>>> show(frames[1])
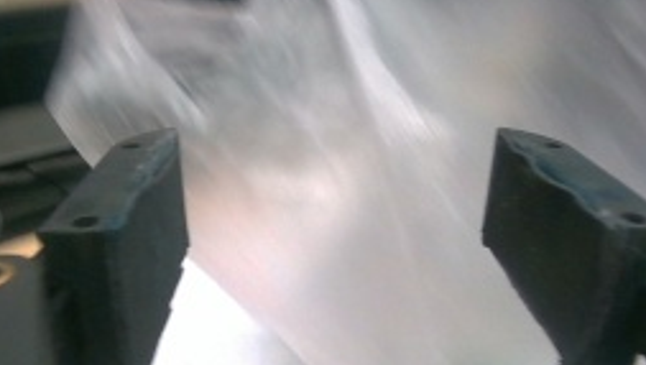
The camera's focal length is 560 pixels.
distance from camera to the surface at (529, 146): 107 mm
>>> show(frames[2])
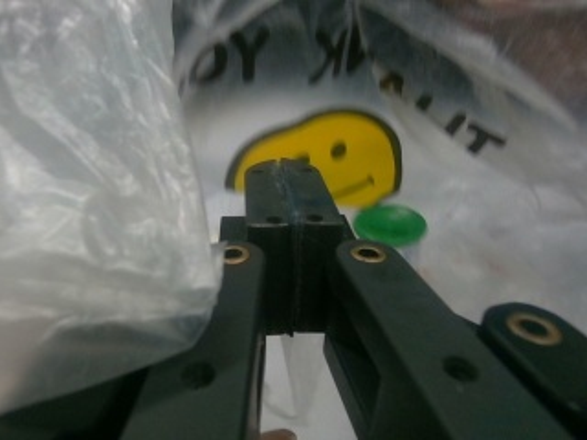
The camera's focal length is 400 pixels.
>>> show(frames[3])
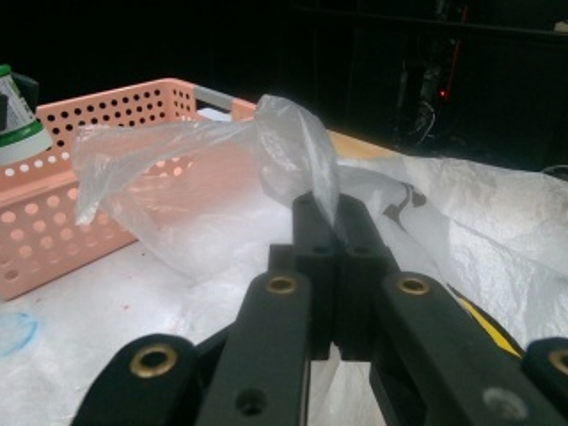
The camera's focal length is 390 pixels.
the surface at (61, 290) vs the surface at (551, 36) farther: the surface at (551, 36)
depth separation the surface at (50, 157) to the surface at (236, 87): 1108 mm
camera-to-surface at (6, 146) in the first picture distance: 1566 mm
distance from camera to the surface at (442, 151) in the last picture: 1848 mm
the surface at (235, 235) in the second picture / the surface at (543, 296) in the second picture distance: 232 mm
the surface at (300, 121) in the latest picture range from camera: 134 mm
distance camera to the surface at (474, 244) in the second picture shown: 293 mm
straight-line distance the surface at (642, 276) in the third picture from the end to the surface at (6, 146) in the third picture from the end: 1771 mm
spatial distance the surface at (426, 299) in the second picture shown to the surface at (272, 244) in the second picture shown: 34 mm
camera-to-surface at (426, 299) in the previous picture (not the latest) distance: 69 mm
